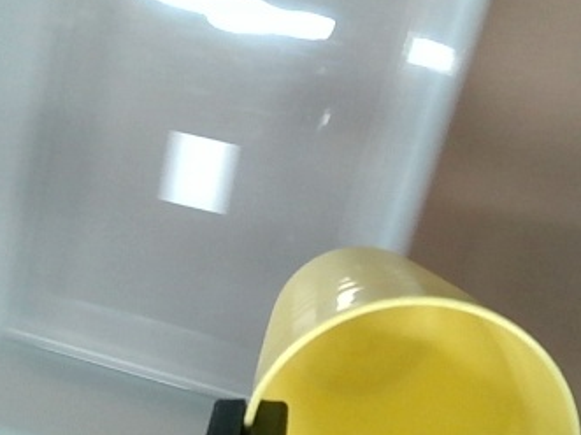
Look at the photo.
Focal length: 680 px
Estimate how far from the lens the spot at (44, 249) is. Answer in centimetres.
45.1 centimetres.
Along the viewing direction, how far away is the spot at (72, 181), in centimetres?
43.9 centimetres.
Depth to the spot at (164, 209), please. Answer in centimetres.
43.8 centimetres.
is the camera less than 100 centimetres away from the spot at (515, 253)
Yes.
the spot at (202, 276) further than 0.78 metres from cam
No.
